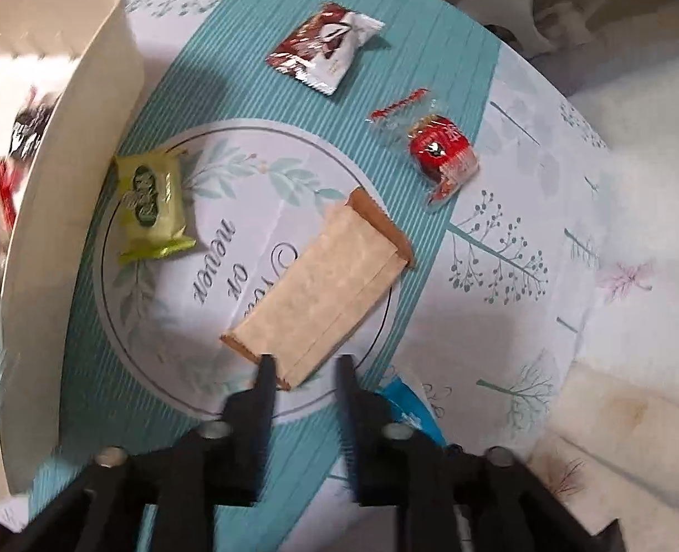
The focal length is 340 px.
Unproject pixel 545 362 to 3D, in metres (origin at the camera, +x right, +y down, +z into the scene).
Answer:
(0.190, 0.077, 0.265)

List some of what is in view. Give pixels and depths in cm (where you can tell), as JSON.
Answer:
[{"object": "small green packet", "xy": [152, 203], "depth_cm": 16.3}, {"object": "brown-and-white sachet", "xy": [325, 49], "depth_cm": 18.7}, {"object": "red wrapped sweet", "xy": [442, 153], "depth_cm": 19.4}, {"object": "bin", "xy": [80, 137]}]

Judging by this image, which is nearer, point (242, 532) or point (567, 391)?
point (242, 532)

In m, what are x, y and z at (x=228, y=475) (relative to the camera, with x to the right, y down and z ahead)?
(-0.024, 0.046, 0.066)

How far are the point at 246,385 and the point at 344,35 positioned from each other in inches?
9.32

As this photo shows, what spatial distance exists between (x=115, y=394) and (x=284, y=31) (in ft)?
0.874

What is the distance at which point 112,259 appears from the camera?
170 mm

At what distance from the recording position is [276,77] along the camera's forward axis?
0.623ft

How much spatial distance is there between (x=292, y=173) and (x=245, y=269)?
6.4cm

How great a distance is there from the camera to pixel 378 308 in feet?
0.707

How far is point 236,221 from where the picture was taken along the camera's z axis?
0.621 ft

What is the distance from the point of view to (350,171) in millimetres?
206

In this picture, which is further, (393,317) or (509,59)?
(509,59)

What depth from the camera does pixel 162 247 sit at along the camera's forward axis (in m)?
0.170

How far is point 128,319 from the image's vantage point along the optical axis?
17.4cm

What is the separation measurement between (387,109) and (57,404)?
0.980 ft

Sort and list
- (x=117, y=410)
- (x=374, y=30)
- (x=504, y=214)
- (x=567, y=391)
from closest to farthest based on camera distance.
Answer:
(x=117, y=410)
(x=374, y=30)
(x=504, y=214)
(x=567, y=391)

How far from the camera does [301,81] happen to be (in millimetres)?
193
